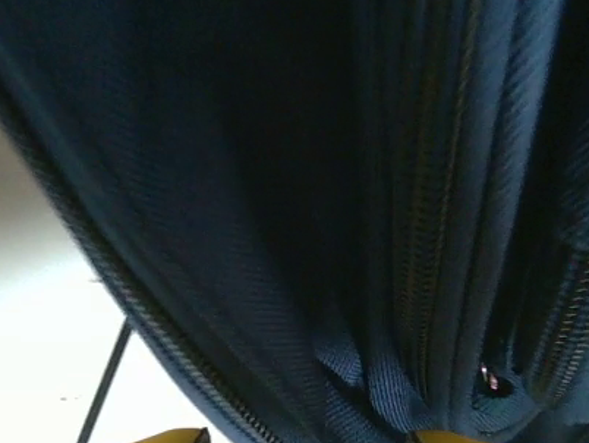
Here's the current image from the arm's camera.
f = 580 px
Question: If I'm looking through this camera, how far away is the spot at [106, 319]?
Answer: Depth: 13.1 cm.

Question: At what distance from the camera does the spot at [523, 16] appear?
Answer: Looks like 6.7 cm.

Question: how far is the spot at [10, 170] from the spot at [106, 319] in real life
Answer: 4.1 cm

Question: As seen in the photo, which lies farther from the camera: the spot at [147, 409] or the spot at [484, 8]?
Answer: Probably the spot at [147, 409].

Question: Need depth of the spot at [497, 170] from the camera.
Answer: The depth is 7.7 cm.

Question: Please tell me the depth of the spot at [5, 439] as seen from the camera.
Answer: The camera is 12.0 cm from the spot at [5, 439].

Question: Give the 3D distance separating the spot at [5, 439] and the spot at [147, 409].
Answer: Estimated: 3.7 cm.

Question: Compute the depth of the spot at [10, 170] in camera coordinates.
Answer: The camera is 10.6 cm from the spot at [10, 170].

